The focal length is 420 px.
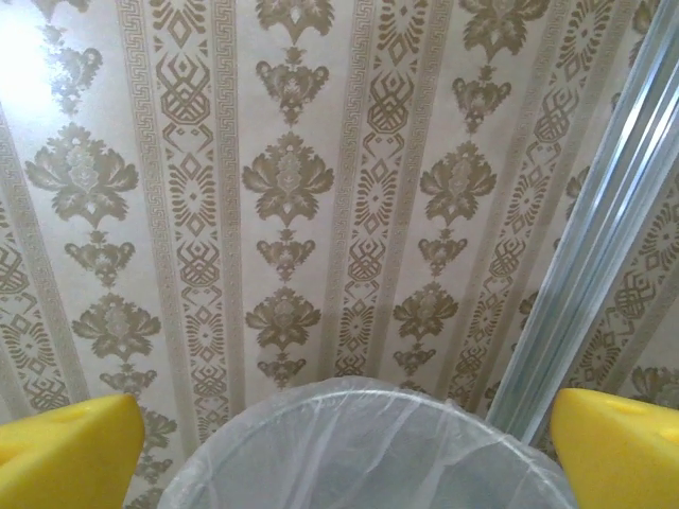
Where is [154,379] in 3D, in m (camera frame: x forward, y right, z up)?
(0.388, -0.178, -0.118)

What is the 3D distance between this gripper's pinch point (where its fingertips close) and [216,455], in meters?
0.218

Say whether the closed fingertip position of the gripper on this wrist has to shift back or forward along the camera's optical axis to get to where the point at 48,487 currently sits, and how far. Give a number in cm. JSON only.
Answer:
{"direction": "back", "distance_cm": 2.8}

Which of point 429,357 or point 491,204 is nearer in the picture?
point 491,204

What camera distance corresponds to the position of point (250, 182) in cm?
31.0

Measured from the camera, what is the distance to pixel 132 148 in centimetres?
28.0

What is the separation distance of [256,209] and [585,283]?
0.317 meters

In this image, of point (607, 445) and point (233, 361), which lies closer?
point (607, 445)

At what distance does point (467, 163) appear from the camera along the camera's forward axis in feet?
1.110

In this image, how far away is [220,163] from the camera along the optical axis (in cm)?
29.8

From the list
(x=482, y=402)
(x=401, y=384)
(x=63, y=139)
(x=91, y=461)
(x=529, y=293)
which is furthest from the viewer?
(x=482, y=402)

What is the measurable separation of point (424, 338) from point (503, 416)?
17.9cm

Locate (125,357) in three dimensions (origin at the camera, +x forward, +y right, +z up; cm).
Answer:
(36.9, -19.5, -9.3)

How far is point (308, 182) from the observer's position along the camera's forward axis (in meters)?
0.319

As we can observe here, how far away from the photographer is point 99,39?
9.63 inches

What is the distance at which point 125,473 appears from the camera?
0.286 feet

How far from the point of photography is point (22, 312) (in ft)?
1.067

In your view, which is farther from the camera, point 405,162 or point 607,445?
point 405,162

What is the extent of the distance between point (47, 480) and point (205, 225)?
0.268 m

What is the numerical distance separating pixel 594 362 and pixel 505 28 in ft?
1.060

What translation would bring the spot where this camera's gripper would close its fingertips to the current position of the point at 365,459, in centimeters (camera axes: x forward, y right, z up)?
(26.3, 1.9, -14.2)

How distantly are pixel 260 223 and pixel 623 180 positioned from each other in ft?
1.008

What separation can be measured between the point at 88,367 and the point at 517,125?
1.381ft

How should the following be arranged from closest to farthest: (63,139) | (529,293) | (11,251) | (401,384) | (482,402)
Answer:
(63,139), (11,251), (529,293), (401,384), (482,402)

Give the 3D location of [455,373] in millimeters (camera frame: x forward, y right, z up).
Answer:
(477, 130, -138)

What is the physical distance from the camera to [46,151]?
0.884 feet

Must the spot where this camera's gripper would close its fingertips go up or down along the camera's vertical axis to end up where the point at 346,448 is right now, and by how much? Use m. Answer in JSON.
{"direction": "down", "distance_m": 0.128}
